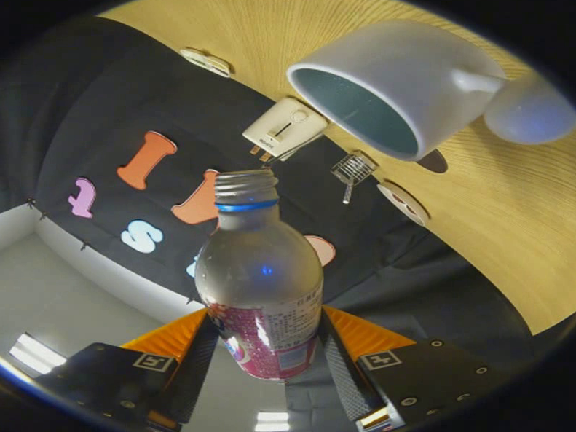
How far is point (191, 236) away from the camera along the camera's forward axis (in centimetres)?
95.1

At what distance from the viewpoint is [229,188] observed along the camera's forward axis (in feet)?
0.30

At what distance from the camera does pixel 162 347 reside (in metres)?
0.08

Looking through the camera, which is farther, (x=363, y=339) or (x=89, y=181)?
(x=89, y=181)

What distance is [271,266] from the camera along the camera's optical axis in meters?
0.09

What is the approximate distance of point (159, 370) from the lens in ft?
0.18

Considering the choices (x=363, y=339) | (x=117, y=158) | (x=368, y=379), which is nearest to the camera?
(x=368, y=379)

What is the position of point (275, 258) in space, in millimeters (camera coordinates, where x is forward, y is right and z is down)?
(95, -5, 20)

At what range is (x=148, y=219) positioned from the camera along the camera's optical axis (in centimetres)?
85.9

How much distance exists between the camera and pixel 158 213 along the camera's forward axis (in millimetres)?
851

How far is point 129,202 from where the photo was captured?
79.0 cm

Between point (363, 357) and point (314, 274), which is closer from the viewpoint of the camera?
point (363, 357)

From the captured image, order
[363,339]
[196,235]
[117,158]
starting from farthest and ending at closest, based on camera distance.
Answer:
[196,235]
[117,158]
[363,339]

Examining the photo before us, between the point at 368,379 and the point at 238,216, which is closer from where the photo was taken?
the point at 368,379

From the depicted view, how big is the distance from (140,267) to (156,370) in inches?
49.22

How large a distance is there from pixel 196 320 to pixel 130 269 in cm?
125.8

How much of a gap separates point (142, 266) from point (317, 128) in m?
1.11

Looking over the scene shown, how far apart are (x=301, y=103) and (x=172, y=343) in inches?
18.46

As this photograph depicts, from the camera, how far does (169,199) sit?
814 millimetres

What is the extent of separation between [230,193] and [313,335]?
9.7cm

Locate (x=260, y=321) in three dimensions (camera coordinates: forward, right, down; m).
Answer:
(0.094, -0.011, 0.053)

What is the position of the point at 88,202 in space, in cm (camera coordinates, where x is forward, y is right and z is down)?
(74.7, -83.2, -7.7)

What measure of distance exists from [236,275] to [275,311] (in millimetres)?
25
